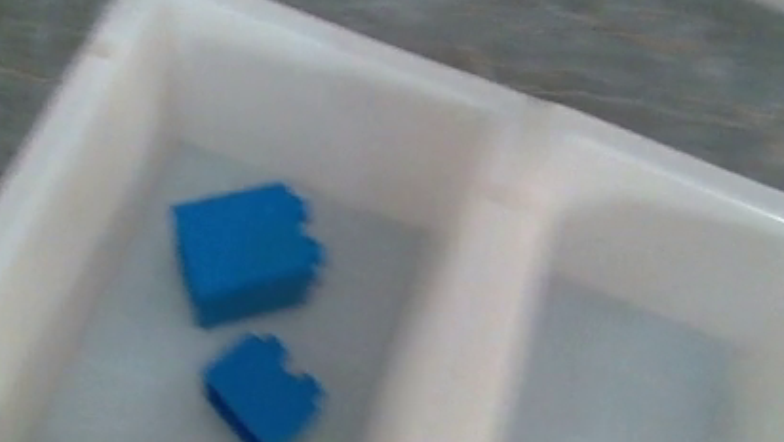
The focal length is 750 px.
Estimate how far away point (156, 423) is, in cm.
23.8
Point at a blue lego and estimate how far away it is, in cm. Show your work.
Position in the image: (267, 402)
Opposite edges: (225, 351), (300, 434)
Span in pixels = √((300 − 225)² + (434 − 351)²) = 112 px
Real span ≈ 3.2 cm
Distance = focal length × real span / span in pixels = 750 × 3.2 / 112 = 21.4 cm
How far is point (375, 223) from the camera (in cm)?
27.5
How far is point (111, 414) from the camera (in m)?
0.237
